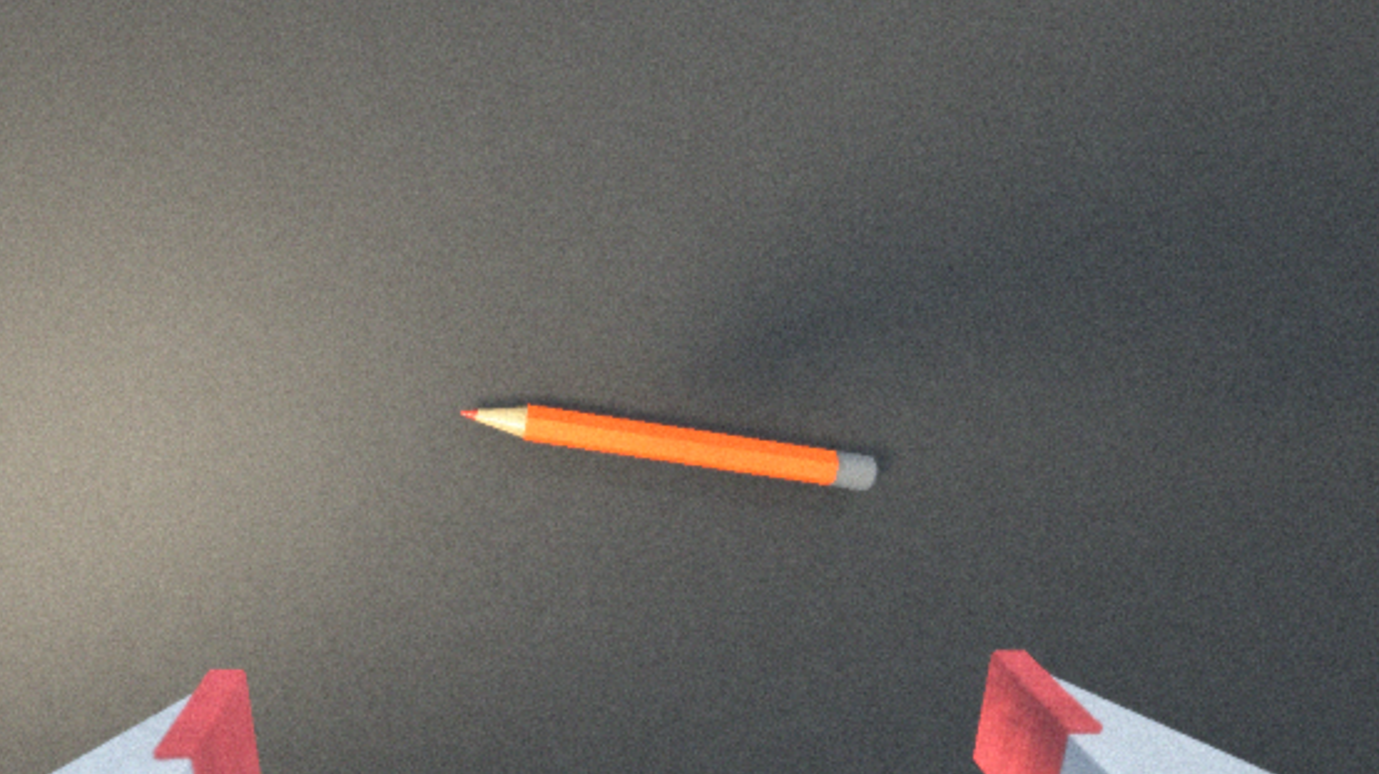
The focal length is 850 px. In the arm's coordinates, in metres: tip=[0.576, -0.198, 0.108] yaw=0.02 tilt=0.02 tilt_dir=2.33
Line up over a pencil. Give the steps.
Pencil: at (683, 446)
Spot straight below the gripper: (591, 486)
Offset right in the image ≈ 0.020 m
Offset up in the image ≈ 0.012 m
Image right, in the arm's axes = (cos(yaw), sin(yaw)) = (cos(0.02), sin(0.02)) = (1.000, 0.020)
Image up, in the arm's axes = (-sin(yaw), cos(yaw)) = (-0.020, 1.000)
Move = offset right × image right + offset up × image up = 0.020 × (1.000, 0.020) + 0.012 × (-0.020, 1.000) = (0.020, 0.012) m
Target = tip + move = (0.576, -0.198) + (0.020, 0.012) = (0.596, -0.186) m
Distance to move = √(0.020² + 0.012²) = 0.023 m
Lined up before the move (within 0.02 m)? 0.023 ≥ 0.02, so no
